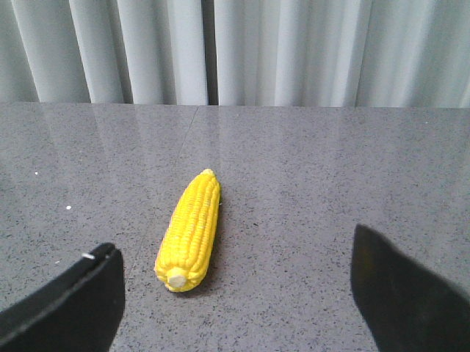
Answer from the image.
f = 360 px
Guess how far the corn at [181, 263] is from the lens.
12.3 inches
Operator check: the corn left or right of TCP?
Left
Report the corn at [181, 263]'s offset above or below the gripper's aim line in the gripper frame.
4.6 inches down
